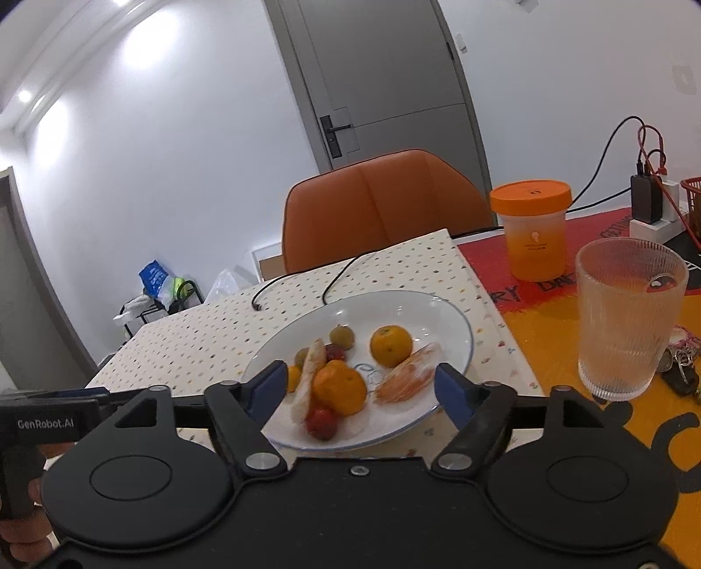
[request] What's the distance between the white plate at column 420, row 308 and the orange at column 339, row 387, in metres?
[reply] 0.123 m
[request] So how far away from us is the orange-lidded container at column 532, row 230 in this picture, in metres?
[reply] 0.325 m
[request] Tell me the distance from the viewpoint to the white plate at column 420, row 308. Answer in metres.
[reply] 0.320 m
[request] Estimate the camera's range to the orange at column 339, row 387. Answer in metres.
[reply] 0.240 m
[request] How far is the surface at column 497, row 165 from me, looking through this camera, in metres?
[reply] 1.461 m
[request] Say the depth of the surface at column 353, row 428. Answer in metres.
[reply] 0.237 m
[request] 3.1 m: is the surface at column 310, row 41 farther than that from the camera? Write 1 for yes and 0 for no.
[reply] 0
